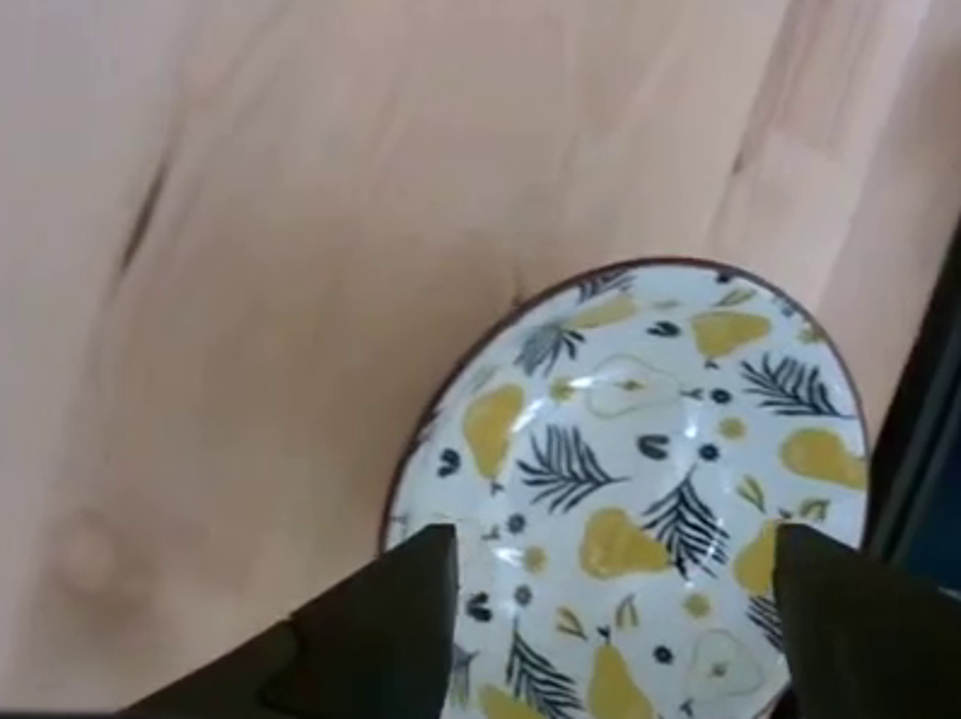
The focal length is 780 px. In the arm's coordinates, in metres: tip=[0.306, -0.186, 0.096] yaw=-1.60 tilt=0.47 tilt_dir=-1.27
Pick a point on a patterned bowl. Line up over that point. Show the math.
Patterned bowl: at (633, 522)
Where the gripper would land: (389, 425)
Error right in the picture ≈ 0.059 m
Error up in the picture ≈ -0.027 m
Picture right, in the arm's axes = (cos(yaw), sin(yaw)) = (cos(-1.60), sin(-1.60)) = (-0.029, -1.000)
Picture up, in the arm's axes = (-sin(yaw), cos(yaw)) = (1.000, -0.029)
Move = error right · picture right + error up · picture up = 0.059 · (-0.029, -1.000) + (-0.027) · (1.000, -0.029) = (-0.029, -0.058) m
Target = tip + move = (0.306, -0.186) + (-0.029, -0.058) = (0.277, -0.244) m
Length of the move = √((-0.029)² + (-0.058)²) = 0.065 m
Lined up already (within 0.02 m)? 0.065 ≥ 0.02, so no
